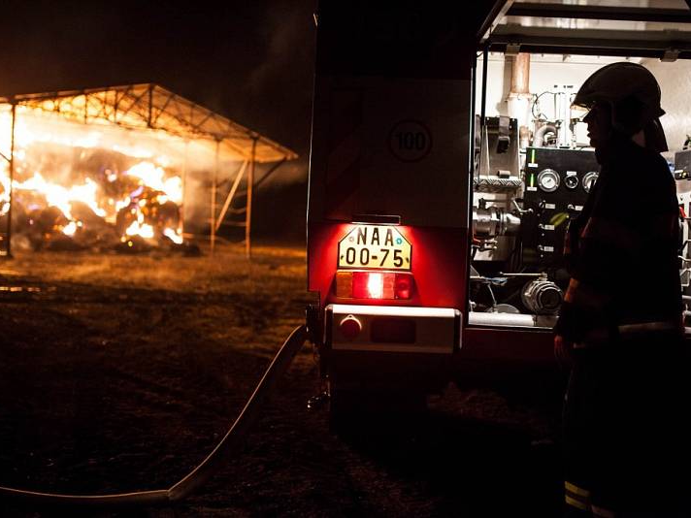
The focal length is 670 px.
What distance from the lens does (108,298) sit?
11738 mm

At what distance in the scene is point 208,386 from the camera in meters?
6.21

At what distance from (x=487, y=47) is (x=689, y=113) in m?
2.10

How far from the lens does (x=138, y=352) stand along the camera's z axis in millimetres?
7606

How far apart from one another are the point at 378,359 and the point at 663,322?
161cm

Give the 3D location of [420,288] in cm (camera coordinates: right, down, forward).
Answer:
(42, 17, 378)

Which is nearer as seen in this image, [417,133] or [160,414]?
[417,133]

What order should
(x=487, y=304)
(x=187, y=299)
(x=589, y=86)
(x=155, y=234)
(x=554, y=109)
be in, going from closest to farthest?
(x=589, y=86)
(x=487, y=304)
(x=554, y=109)
(x=187, y=299)
(x=155, y=234)

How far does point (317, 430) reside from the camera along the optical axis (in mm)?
4971

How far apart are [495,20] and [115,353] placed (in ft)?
18.7

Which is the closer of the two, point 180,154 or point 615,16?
point 615,16

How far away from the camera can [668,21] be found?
3.30 m

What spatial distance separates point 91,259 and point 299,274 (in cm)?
582

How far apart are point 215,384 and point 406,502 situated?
10.2 ft

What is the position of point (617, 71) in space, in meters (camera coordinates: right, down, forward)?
(1.20, -0.83, 2.94)

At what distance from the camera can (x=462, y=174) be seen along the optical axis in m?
3.75

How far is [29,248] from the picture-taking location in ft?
66.2

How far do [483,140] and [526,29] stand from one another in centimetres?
83

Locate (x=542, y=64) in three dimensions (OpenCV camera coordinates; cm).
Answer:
(184, -182, 623)

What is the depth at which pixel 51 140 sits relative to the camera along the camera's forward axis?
21.2 meters

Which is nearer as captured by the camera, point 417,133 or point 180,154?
point 417,133

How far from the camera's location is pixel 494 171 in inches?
207

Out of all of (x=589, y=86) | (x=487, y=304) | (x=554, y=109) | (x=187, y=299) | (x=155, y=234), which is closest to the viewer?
(x=589, y=86)
